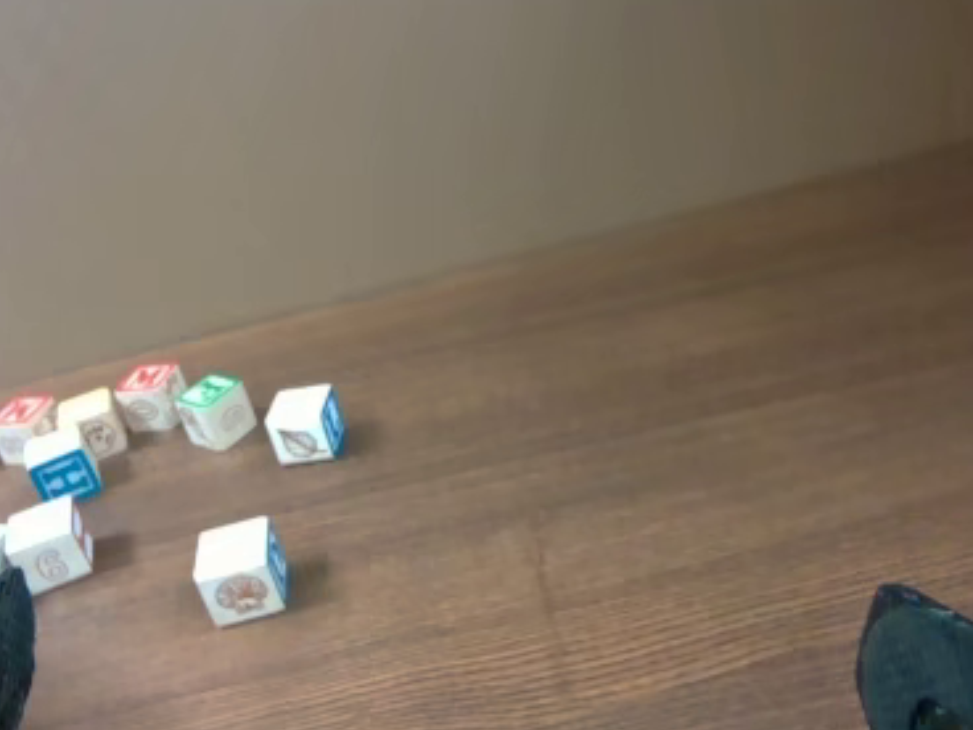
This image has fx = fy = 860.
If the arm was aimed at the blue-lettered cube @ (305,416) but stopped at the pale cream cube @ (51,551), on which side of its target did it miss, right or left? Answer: left
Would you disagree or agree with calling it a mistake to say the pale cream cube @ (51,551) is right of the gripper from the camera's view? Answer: agree
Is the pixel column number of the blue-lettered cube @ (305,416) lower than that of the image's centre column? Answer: yes
